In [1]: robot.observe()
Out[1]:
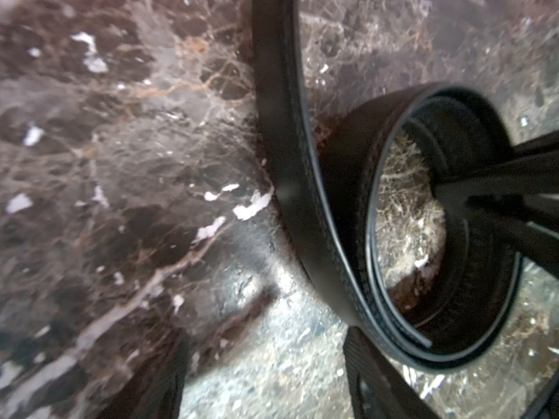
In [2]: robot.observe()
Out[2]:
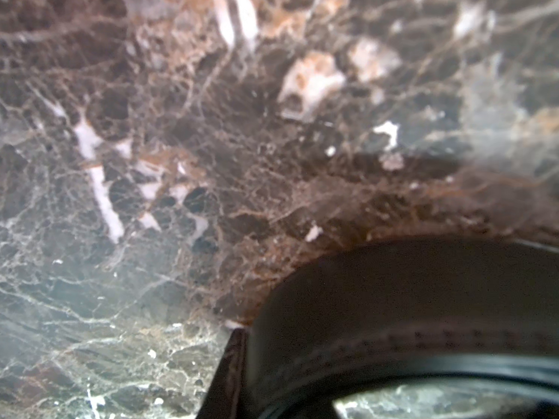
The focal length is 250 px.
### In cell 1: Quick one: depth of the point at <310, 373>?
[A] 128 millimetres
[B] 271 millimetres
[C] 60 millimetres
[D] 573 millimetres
A

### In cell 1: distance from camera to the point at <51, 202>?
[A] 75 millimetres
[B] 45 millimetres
A

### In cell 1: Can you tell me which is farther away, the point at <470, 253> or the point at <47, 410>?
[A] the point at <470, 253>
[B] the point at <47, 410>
A

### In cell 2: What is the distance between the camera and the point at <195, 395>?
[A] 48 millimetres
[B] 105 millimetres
B

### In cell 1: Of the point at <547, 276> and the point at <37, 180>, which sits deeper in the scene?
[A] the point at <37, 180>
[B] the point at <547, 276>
B

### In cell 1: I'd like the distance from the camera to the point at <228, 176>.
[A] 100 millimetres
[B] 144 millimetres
A

